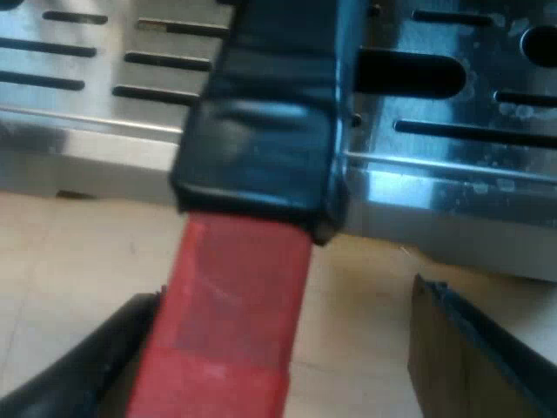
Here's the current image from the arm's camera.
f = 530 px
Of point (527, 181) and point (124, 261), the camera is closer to point (527, 181).
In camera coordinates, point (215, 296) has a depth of 80mm.
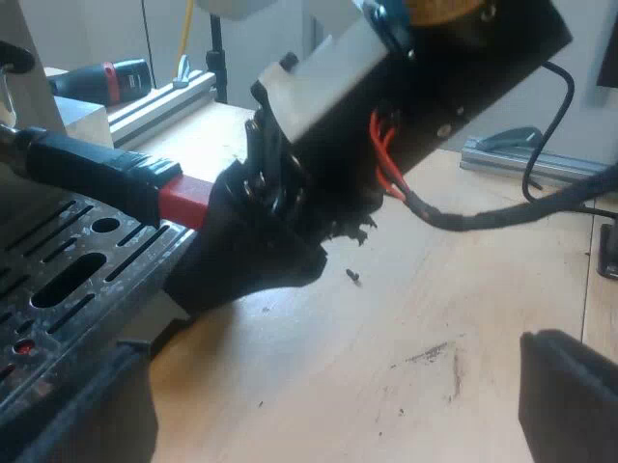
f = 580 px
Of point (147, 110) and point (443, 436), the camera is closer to point (443, 436).
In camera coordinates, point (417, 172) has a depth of 612mm.
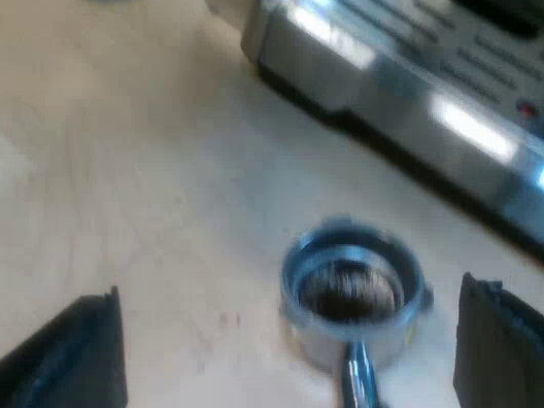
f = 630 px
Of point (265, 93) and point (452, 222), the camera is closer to point (452, 222).
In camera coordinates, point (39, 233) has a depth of 307mm.
